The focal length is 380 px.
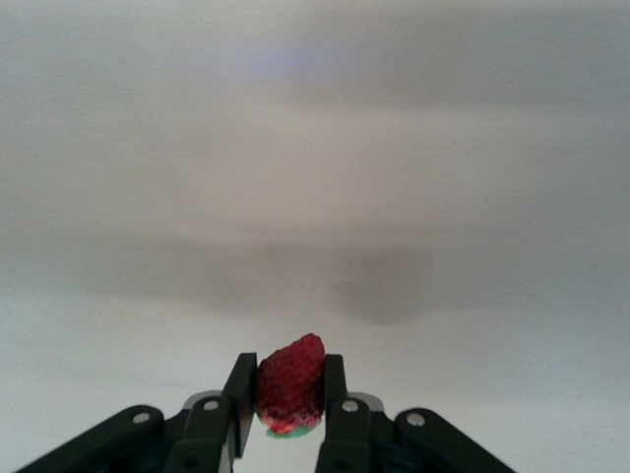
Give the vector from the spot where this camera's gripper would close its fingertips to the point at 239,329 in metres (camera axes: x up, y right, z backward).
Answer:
(0.003, -0.038, -0.074)

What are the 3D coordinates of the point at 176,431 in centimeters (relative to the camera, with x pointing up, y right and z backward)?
(-5.7, -4.2, -11.2)

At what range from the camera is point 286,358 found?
148mm

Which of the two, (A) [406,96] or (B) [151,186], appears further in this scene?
(B) [151,186]

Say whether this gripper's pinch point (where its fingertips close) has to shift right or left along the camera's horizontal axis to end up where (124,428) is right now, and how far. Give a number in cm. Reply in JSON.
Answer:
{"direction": "left", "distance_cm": 4.3}

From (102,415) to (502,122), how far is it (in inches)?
13.54

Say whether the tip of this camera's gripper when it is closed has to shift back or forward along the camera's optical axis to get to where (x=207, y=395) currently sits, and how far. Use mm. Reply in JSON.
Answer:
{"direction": "back", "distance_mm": 37}

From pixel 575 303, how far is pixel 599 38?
13.5 centimetres

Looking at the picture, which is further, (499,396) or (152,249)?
(499,396)

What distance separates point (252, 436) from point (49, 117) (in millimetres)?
258

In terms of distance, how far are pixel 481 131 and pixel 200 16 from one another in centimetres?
12.4

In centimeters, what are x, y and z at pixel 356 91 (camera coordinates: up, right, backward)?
(6.1, 1.6, -15.7)

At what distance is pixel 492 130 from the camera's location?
0.533 feet

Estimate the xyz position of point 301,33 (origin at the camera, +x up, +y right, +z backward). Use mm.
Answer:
(79, -6, -147)

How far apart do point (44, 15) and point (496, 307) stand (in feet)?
0.834

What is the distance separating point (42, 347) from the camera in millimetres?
260

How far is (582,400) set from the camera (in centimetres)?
25.4

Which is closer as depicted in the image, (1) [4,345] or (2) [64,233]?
(2) [64,233]

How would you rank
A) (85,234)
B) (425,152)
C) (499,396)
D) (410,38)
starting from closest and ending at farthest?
(410,38), (425,152), (85,234), (499,396)

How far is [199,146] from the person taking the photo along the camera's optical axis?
0.573ft

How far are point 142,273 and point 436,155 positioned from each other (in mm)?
171

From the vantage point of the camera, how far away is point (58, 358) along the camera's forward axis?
266 mm

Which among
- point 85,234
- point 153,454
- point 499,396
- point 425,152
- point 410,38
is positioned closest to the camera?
point 153,454

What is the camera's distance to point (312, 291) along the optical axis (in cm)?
21.7

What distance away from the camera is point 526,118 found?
0.521 feet

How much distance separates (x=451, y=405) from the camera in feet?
0.871

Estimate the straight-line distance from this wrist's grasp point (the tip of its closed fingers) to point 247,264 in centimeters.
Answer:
7.0
